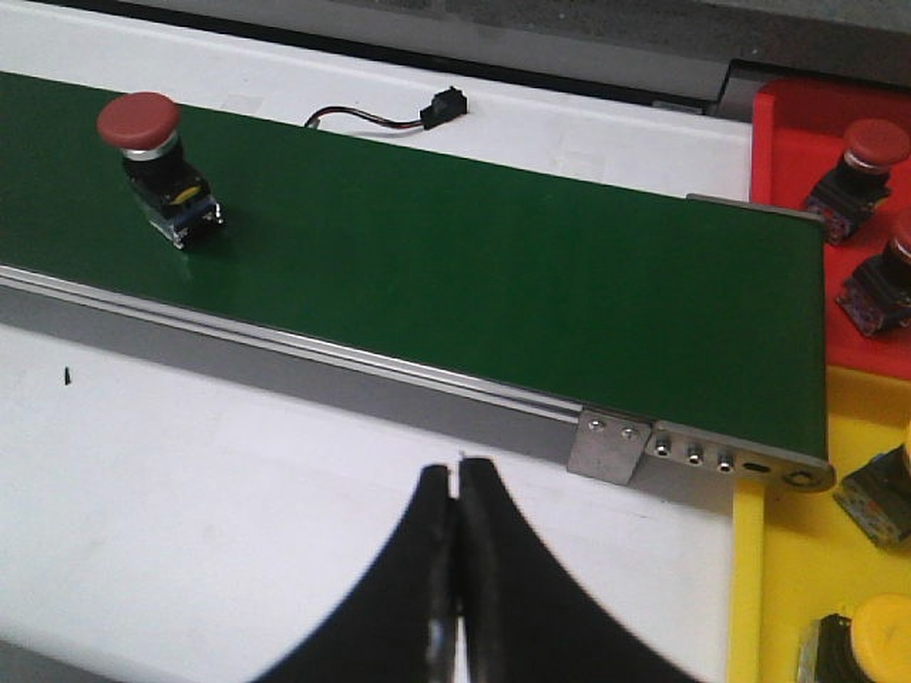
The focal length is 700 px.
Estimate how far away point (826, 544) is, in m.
0.360
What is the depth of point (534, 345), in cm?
35.1
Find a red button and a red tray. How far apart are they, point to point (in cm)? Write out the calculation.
Red button: pixel (150, 143), depth ≈ 33.7 cm
Red tray: pixel (797, 120), depth ≈ 53.3 cm
Gap in the image plane ≈ 41.0 cm
Depth gap = 53.3 − 33.7 = 19.6 cm
Total distance = √(gap in the image plane² + depth gap²) = √(41.0² + 19.6²) = 45.4 cm
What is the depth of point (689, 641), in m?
0.337
